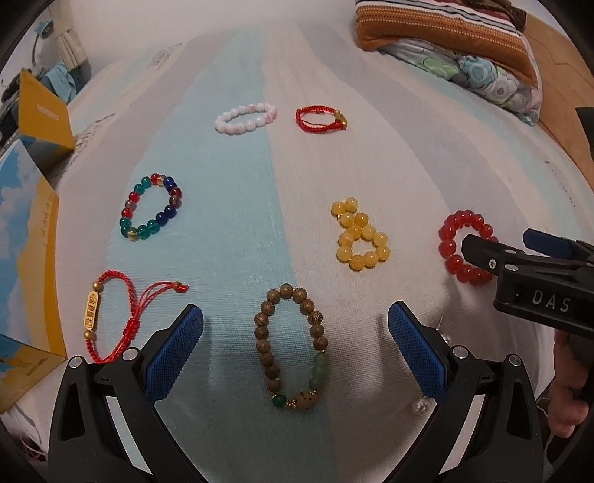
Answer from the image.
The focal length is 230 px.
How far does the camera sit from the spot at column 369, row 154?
Estimated at 20.2cm.
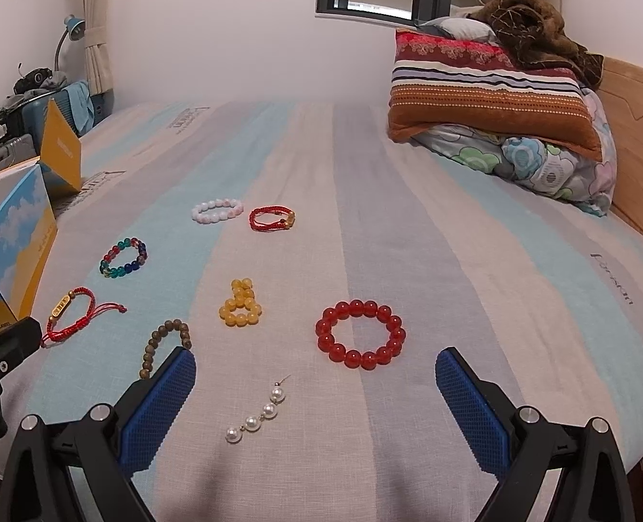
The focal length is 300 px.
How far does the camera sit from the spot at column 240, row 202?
Estimated at 41.6cm.
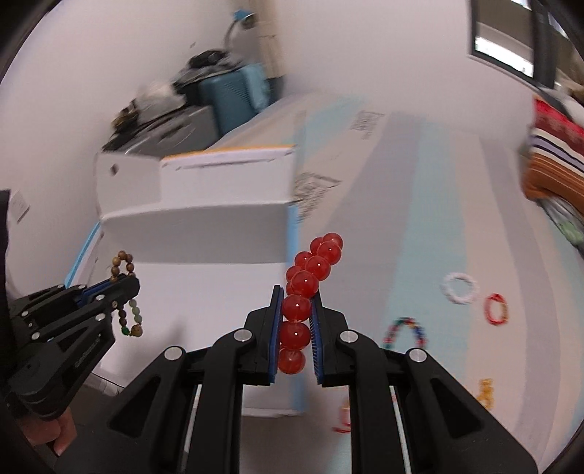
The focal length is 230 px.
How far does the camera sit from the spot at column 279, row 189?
Estimated at 49.2cm.
